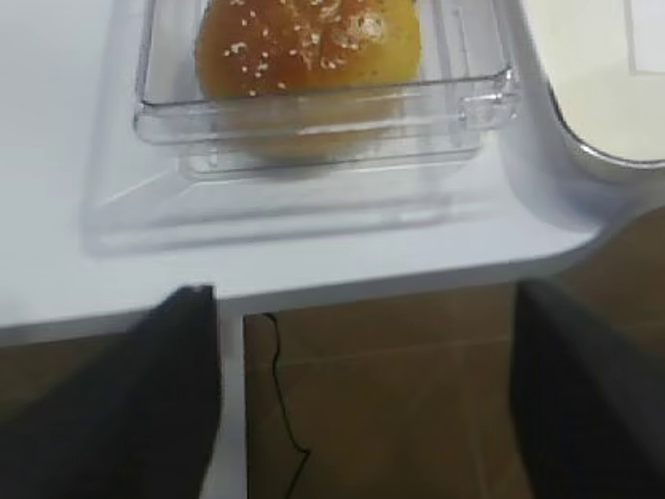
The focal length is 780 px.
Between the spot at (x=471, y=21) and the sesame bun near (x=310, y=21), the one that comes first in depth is the sesame bun near (x=310, y=21).
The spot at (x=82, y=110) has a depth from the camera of 34 centimetres.
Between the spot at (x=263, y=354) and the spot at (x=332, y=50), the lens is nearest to the spot at (x=332, y=50).
